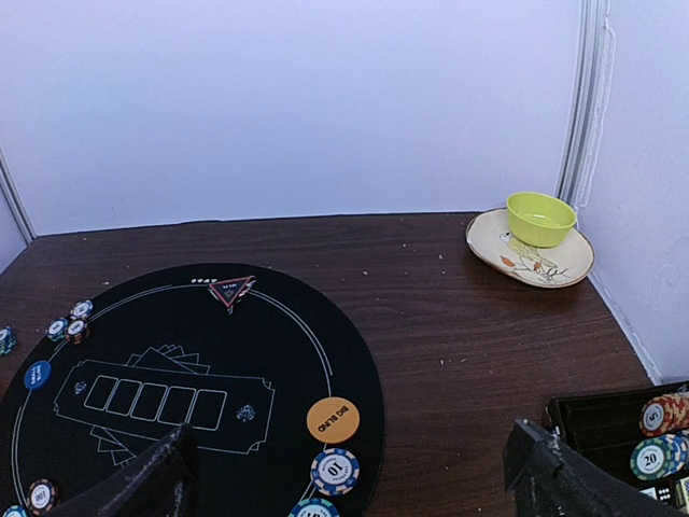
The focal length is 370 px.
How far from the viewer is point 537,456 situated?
2.96 inches

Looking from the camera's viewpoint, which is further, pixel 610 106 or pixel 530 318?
pixel 610 106

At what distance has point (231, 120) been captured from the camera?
0.542m

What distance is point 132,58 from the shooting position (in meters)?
0.471

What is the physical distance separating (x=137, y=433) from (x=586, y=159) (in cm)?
74.4

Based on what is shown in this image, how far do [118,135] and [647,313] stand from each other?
900mm

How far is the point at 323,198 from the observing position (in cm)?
62.0

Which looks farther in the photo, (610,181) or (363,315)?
(610,181)

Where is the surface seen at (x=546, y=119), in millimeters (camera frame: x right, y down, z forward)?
(332, -231, 527)

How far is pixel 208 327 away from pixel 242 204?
275 millimetres

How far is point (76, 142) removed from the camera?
1.793 feet

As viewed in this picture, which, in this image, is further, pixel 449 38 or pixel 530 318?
pixel 449 38

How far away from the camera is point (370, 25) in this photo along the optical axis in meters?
0.460

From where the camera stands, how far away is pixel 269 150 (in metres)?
0.572

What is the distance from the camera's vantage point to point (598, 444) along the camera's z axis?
246 mm

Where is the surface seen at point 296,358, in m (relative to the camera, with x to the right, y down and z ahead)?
(-0.057, 0.109, 0.378)

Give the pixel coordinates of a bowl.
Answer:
[538, 214]

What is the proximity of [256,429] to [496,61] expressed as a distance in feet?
1.921
